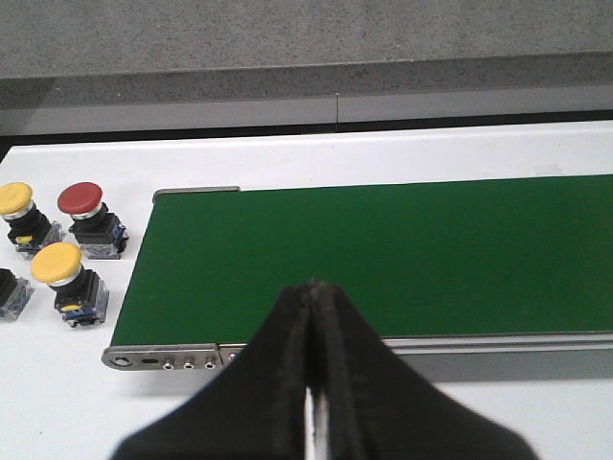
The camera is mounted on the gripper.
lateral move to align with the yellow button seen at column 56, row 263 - 19 cm to the left.
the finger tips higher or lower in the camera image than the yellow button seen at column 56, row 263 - Lower.
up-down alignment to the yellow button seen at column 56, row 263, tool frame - 10 cm down.
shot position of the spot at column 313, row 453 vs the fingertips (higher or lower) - Lower.
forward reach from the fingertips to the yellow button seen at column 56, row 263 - 24 cm.
